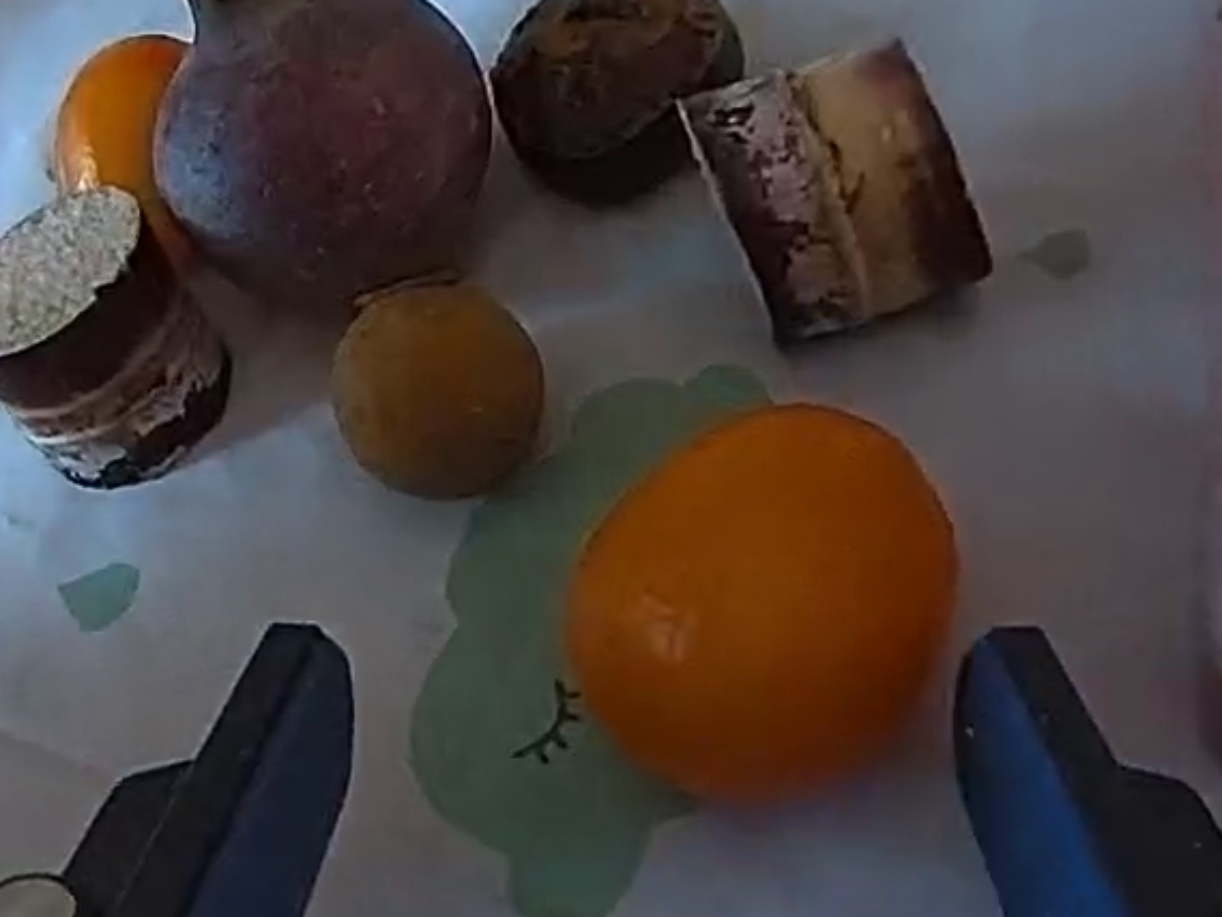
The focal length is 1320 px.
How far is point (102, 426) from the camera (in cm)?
17.4
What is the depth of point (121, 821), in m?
0.084
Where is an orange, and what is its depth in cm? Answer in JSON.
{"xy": [754, 621], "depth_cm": 11.3}
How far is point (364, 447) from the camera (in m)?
0.159
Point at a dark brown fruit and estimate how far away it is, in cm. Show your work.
Pixel: (325, 127)
Edges: (161, 107), (491, 121)
Apparent size = √((491 - 161)² + (121 - 107)²) = 330 px
Physical size ≈ 4.6 cm
Depth = focal length × physical size / apparent size = 1320 × 4.6 / 330 = 18.4 cm
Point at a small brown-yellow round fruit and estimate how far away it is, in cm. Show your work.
Pixel: (432, 370)
Edges: (439, 282), (439, 497)
Apparent size = 497 - 282 = 215 px
Physical size ≈ 2.6 cm
Depth = focal length × physical size / apparent size = 1320 × 2.6 / 215 = 16.0 cm
